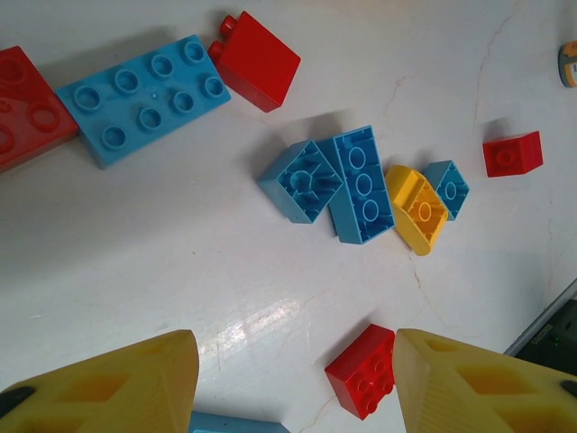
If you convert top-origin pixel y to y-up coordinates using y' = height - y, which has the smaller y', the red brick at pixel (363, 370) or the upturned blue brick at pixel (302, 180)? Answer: The red brick
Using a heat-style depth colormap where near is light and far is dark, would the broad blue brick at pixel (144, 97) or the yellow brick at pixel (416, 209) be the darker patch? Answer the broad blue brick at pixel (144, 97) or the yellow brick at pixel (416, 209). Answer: The yellow brick
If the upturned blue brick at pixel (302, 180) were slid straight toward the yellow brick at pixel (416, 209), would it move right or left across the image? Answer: Right
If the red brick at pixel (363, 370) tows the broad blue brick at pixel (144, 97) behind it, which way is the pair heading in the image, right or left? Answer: Right
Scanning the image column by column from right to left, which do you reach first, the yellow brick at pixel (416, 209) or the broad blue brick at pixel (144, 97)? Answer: The yellow brick
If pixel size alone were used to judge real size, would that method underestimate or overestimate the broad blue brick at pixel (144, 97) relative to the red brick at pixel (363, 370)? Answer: Overestimate
